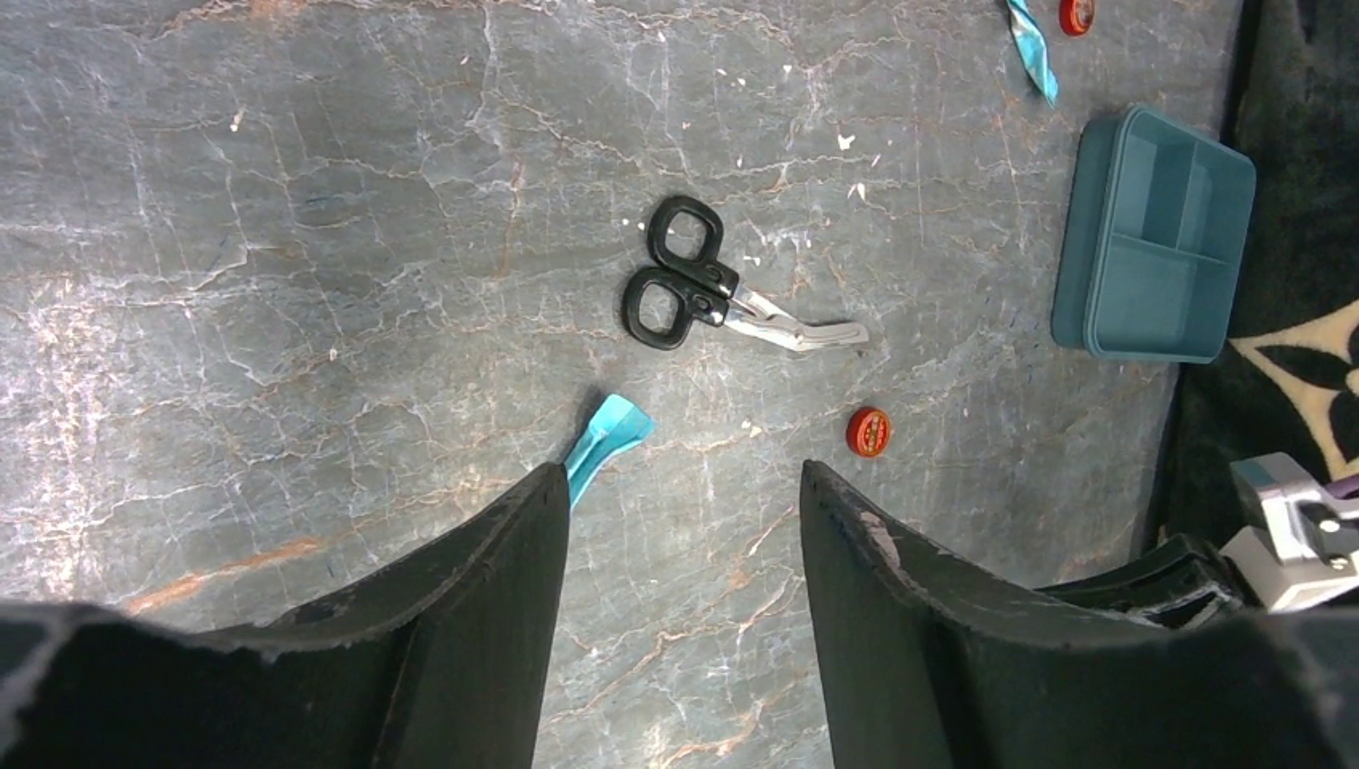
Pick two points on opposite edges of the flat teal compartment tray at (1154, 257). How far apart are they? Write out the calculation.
True size ~ 16.7 cm
Edges: (1134, 358), (1175, 121)
Size in the image = sqrt((1175 - 1134)**2 + (358 - 121)**2) = 241 px
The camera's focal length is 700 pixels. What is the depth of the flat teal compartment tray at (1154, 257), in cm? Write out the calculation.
Depth = focal length * true size / size in the image = 700 * 16.7 / 241 = 48.5 cm
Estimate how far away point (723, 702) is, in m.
0.346
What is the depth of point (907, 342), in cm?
37.6
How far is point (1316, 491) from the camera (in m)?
0.308
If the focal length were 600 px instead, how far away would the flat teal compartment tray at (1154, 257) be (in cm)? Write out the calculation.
Depth = focal length * true size / size in the image = 600 * 16.7 / 241 = 41.6 cm
